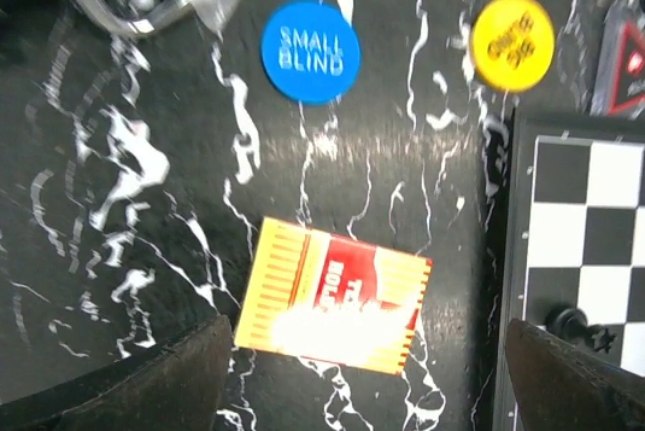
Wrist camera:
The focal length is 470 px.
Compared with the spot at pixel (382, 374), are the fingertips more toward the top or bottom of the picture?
The fingertips are nearer the top of the picture than the spot at pixel (382, 374).
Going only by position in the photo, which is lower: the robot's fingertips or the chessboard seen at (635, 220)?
In the photo, the robot's fingertips appear lower than the chessboard seen at (635, 220).
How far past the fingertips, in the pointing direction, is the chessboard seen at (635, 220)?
It's 123 millimeters.
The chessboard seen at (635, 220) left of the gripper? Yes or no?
No
